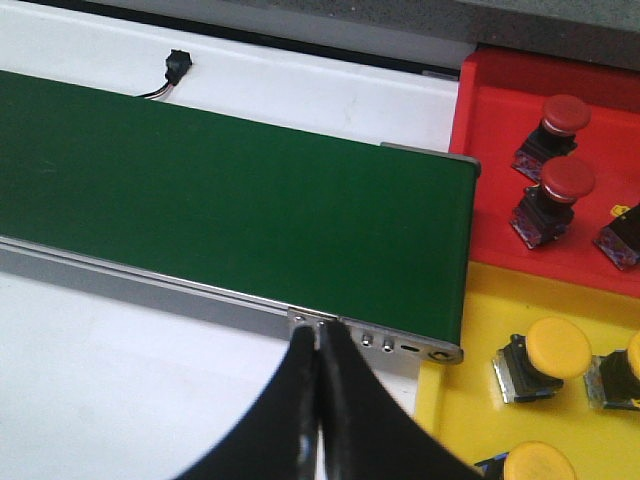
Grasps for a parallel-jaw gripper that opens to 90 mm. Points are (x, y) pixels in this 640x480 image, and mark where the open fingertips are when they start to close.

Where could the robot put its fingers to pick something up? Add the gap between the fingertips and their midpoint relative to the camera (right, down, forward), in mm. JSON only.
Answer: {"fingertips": [[535, 174], [571, 225]], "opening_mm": 52, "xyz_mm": [184, -23, 387]}

